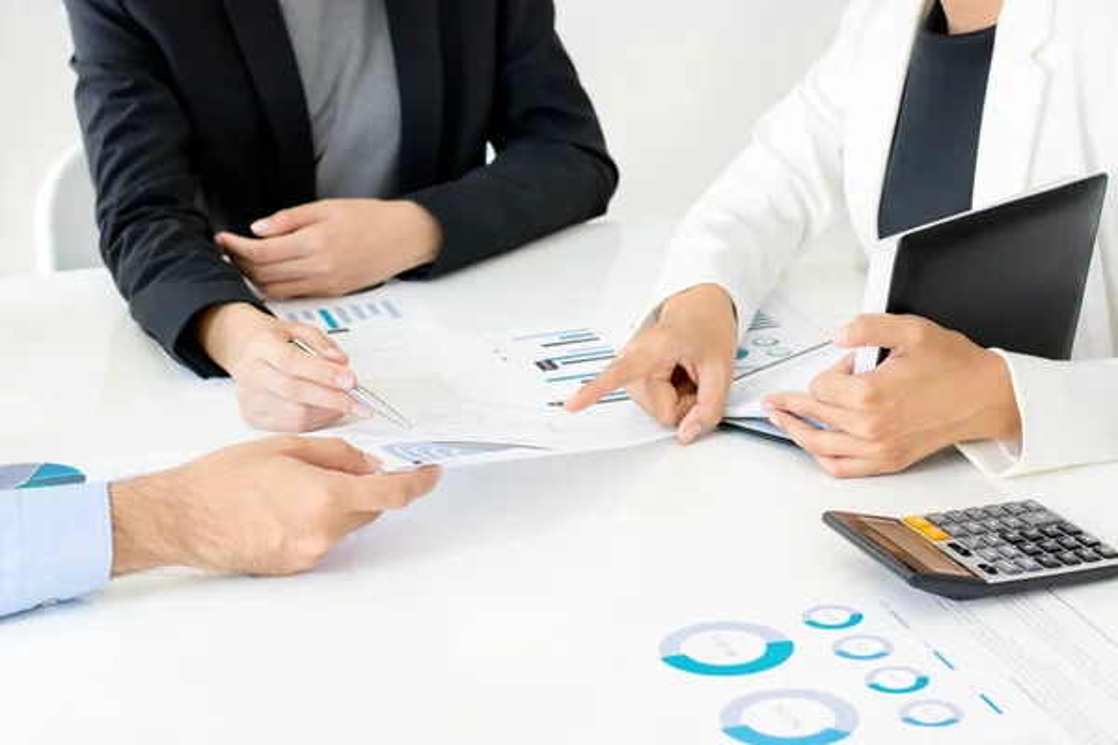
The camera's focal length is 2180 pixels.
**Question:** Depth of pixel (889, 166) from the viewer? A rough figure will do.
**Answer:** about 1.8 metres

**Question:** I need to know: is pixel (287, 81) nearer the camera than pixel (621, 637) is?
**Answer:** no

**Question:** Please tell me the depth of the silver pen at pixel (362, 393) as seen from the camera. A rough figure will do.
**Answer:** about 1.6 metres

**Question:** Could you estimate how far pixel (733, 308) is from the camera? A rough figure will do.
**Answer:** about 1.7 metres

